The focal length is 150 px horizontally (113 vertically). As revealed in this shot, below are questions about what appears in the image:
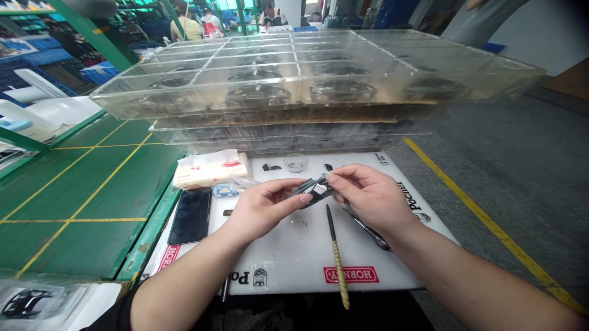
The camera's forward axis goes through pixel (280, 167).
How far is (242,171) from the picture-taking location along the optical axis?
354 mm

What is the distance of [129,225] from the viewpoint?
351 mm

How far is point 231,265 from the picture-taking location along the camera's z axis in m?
0.215

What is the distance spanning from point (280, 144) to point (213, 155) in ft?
0.538

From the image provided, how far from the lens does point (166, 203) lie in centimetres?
38.0

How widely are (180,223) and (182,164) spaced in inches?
6.95

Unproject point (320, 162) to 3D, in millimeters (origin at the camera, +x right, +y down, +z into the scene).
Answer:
(117, -18, 425)

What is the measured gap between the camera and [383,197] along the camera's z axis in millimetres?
191

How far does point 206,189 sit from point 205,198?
0.034 m

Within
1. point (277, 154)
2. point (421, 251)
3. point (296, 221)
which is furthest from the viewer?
point (277, 154)

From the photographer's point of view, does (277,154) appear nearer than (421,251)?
No

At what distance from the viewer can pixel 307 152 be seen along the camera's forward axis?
44.3 centimetres

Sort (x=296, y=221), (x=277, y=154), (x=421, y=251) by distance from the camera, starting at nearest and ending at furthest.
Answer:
(x=421, y=251)
(x=296, y=221)
(x=277, y=154)

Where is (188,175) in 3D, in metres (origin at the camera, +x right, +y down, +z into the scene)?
(-0.217, 0.027, 0.344)

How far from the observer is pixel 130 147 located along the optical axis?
55.5 centimetres

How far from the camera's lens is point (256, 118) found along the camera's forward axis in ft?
0.870

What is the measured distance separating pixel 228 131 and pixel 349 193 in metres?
0.270

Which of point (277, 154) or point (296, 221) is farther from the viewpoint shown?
point (277, 154)

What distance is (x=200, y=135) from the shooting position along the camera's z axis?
318 millimetres

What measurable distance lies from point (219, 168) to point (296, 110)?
0.243 m

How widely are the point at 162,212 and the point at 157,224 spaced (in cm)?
3.5

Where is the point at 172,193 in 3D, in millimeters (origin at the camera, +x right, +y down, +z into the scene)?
(-296, 96, 398)
